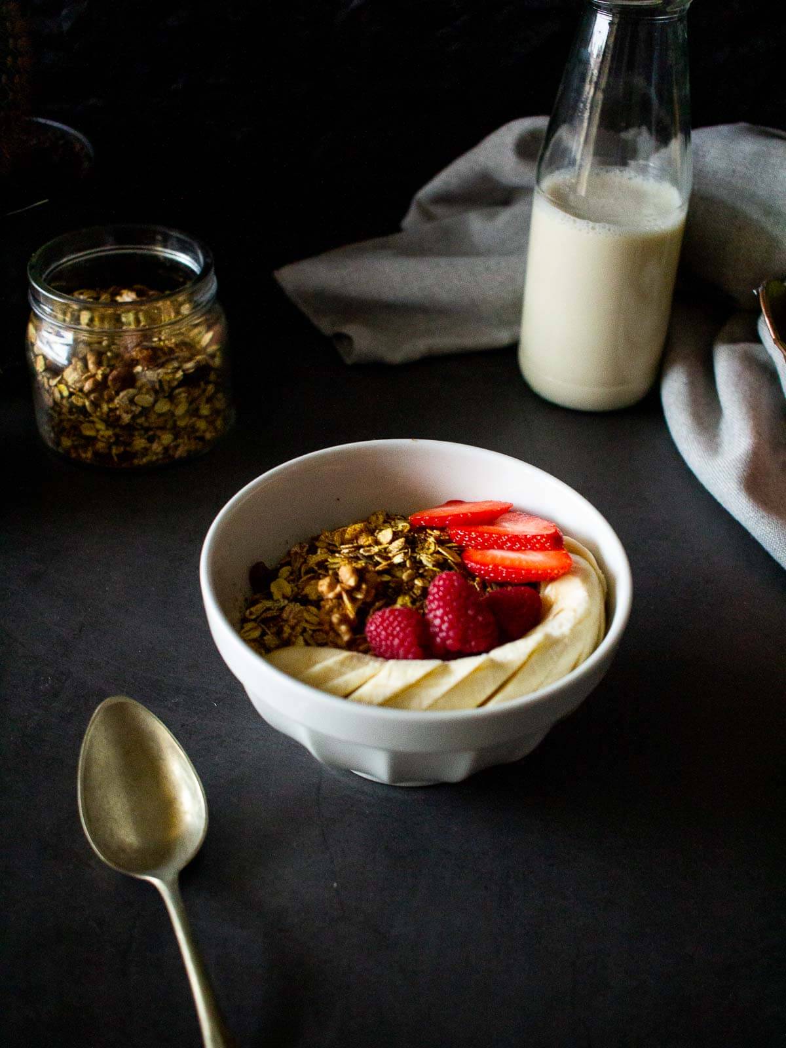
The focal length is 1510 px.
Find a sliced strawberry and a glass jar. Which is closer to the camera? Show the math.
Sliced strawberry: pixel (509, 534), depth ≈ 53.2 cm
Glass jar: pixel (128, 347), depth ≈ 63.6 cm
Depths: 53.2 < 63.6
Closer: sliced strawberry
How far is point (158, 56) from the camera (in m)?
0.73
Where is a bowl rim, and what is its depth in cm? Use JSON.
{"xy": [388, 711], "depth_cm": 45.6}
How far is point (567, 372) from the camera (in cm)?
70.7
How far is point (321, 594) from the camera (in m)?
0.52
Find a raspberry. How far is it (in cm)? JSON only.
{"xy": [458, 617], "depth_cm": 48.7}
